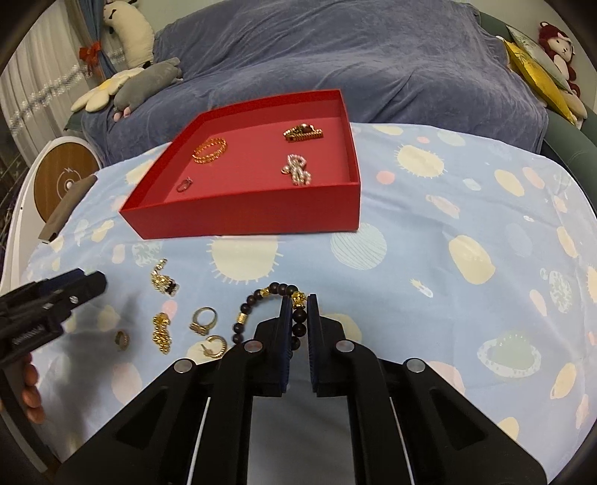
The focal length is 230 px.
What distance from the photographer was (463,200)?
0.193m

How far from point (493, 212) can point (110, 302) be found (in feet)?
1.381

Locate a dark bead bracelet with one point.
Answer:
(258,299)

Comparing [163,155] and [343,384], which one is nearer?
[343,384]

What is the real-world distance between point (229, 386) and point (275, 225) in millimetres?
145

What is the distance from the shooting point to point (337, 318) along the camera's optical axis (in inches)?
5.91

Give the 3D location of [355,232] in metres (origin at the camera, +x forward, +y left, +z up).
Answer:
(0.190, -0.048, 0.008)

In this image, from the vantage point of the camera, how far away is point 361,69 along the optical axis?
0.572 meters

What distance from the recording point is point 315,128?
0.307m

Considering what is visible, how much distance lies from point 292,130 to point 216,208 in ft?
0.583

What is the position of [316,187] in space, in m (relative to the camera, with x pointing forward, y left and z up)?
(0.153, -0.012, 0.037)

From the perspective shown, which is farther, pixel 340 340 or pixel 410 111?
pixel 410 111

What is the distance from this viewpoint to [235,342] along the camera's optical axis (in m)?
0.146

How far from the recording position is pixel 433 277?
15.4 centimetres

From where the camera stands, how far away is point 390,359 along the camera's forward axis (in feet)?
0.414

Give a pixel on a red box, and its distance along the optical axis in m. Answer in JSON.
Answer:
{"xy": [261, 213], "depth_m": 0.177}

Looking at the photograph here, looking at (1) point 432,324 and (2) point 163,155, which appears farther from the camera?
(2) point 163,155

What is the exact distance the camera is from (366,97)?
0.599 meters

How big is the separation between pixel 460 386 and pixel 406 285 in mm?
89
